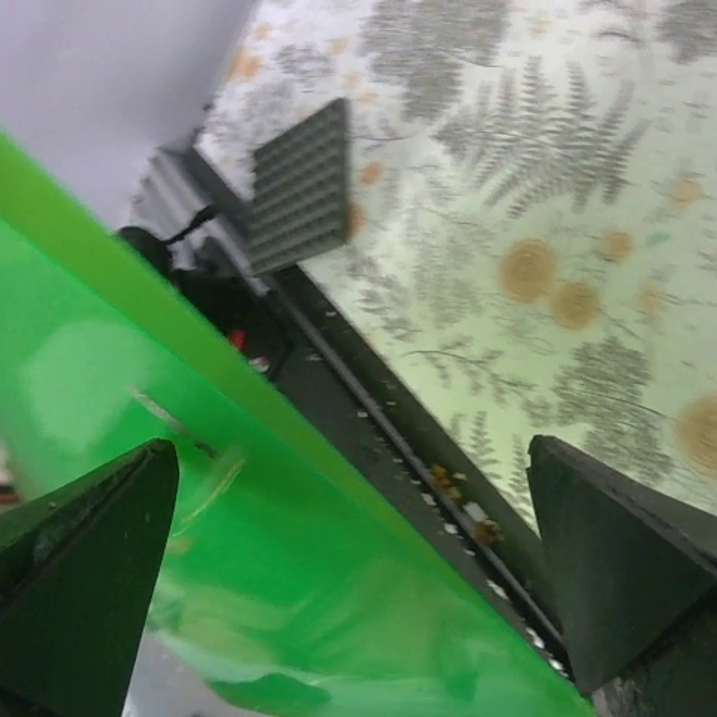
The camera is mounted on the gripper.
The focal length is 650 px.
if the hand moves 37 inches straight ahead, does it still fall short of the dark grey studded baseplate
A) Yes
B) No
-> B
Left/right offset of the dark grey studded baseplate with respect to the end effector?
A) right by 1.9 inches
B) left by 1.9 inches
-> B
